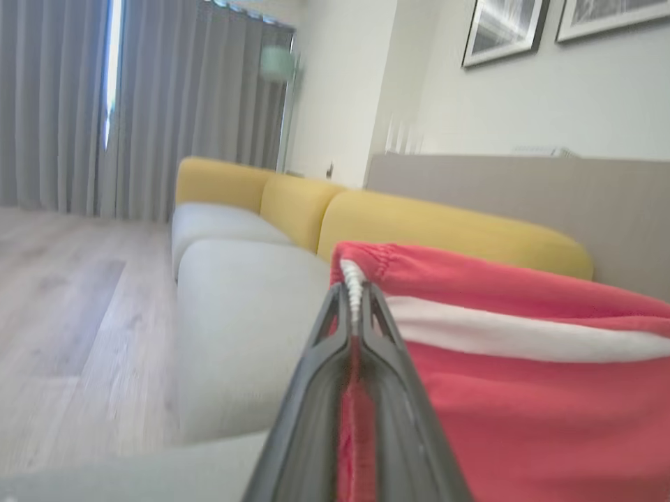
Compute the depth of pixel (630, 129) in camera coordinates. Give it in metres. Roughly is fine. 1.04
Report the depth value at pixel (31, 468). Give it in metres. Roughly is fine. 0.70
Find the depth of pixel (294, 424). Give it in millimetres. 60
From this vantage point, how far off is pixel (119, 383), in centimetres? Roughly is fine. 101
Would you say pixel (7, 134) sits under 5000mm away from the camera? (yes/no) Yes.
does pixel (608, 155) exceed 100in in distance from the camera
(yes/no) No.
